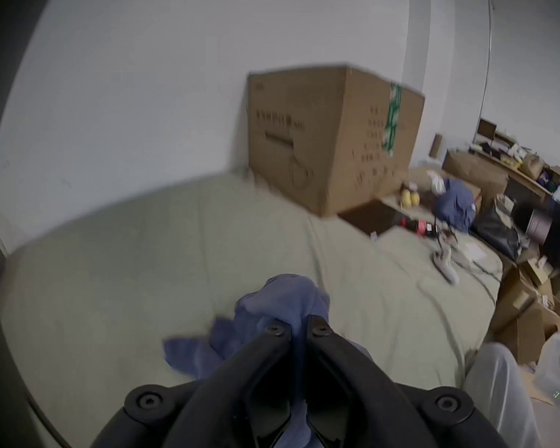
Question: As seen in the photo, which lies farther from the camera: point (141, 221) or point (401, 211)?
Answer: point (401, 211)

Question: Is it the case that point (374, 153) is closer to the camera than point (466, 185)? (Y/N)
Answer: Y

Question: Which of point (133, 232) and point (122, 213) is at the front, depth-wise?
Answer: point (133, 232)

Question: need distance point (466, 185) to point (401, 211)
Answer: about 744 millimetres

Question: From this vantage point, how far off is point (459, 237)?
Answer: about 622 millimetres

Question: How far is point (459, 237) to point (374, 153)?
Answer: about 490 millimetres

